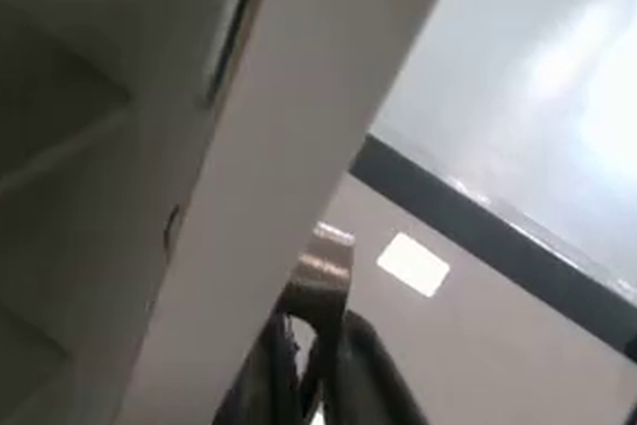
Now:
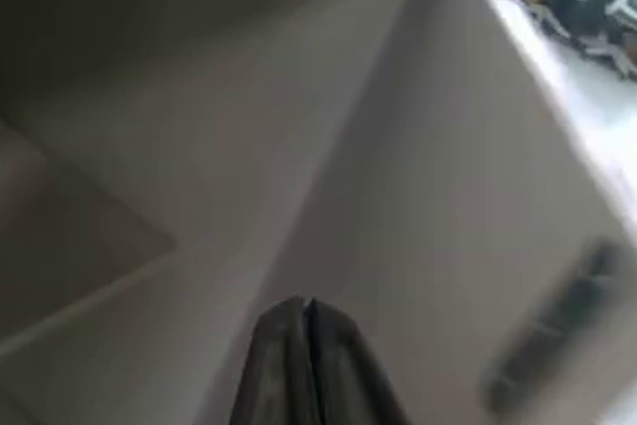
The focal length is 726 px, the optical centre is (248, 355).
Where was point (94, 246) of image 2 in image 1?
[27, 98]
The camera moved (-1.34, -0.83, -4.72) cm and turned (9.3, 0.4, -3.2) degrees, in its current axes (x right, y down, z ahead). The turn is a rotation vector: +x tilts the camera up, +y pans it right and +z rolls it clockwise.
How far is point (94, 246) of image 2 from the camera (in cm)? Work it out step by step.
Same point in image 1: (27, 98)
Lens distortion: small
Corrected for the turn = (27, 98) rotated by (-9.3, -0.4, 3.2) degrees = (42, 213)
Parallax in x = 42 - 94 = -52 px
Pixels from centre = 42 - 248 = -206 px
Depth = (focal length · move right - pixels from centre · move ahead) / parallax = (726 · (-1.34) - (-206) · (-4.72)) / (-52) = (-972.84 - 972.32) / (-52) = -1945.16 / (-52) = 37.4 cm
